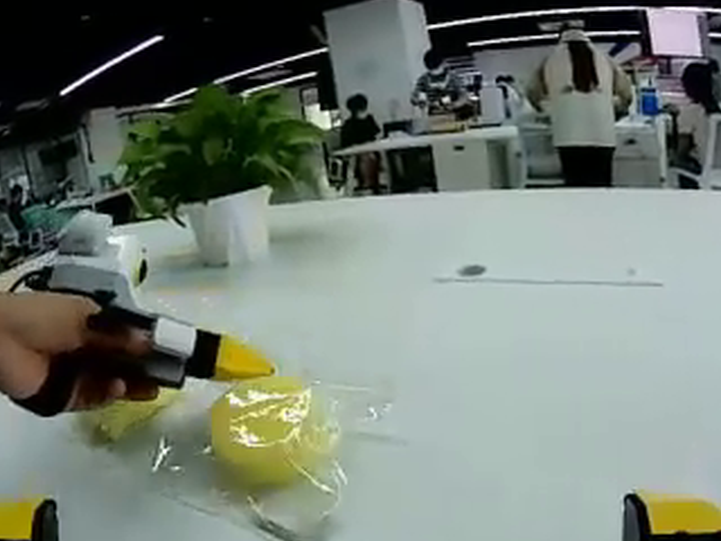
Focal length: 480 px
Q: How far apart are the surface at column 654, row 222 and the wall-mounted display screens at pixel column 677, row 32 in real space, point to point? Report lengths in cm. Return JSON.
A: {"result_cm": 276.3}
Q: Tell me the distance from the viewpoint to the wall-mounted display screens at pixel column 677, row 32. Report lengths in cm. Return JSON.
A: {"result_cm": 236.3}
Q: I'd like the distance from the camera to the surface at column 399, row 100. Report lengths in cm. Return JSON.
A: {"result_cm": 558.8}
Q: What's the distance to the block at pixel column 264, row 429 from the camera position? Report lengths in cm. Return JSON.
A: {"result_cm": 29.3}
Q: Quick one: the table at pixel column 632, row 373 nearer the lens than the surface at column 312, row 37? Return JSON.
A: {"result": true}
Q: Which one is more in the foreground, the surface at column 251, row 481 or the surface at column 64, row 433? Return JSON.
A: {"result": "surface at column 251, row 481"}
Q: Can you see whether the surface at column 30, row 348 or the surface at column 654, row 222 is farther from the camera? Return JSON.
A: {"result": "surface at column 654, row 222"}
